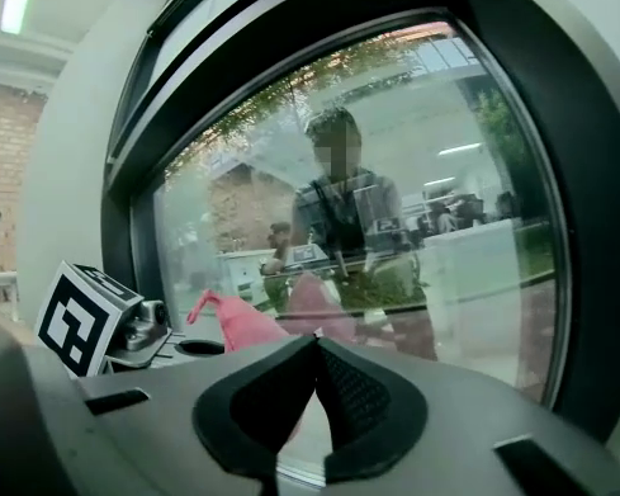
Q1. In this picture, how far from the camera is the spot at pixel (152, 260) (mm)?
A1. Somewhere near 529 mm.

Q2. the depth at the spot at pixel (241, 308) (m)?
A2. 0.158 m from the camera.

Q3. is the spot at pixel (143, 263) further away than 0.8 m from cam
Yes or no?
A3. no

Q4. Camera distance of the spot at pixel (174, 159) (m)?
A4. The depth is 0.369 m.

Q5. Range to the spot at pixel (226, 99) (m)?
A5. The depth is 0.255 m.

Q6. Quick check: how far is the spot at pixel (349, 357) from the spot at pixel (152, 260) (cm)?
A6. Roughly 69.8 cm in a straight line.

